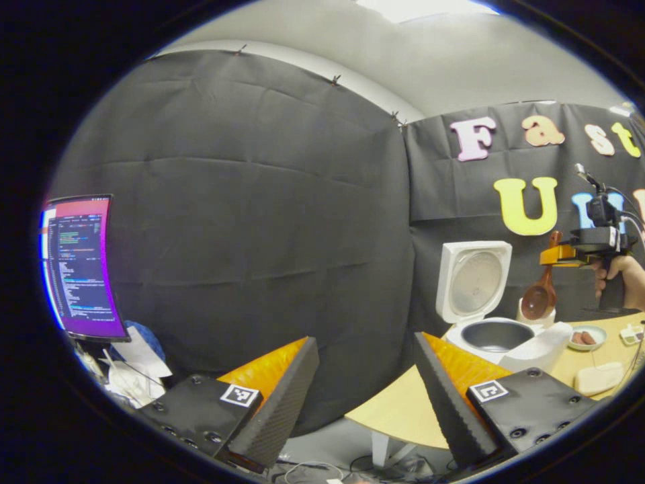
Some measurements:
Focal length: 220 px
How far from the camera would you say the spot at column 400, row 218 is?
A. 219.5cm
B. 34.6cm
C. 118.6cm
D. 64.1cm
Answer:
C
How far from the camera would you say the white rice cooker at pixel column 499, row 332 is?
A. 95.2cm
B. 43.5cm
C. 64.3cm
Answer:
B
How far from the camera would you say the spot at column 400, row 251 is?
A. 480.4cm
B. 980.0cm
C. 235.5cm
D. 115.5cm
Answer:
D
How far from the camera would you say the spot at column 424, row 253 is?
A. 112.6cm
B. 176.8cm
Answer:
A
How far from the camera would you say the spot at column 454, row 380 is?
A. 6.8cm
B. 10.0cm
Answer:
A
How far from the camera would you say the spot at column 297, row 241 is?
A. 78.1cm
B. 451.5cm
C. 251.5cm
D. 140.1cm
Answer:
A
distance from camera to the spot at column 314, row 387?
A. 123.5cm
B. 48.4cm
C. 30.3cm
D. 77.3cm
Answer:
D
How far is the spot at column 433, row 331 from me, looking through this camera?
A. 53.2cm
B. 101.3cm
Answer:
B
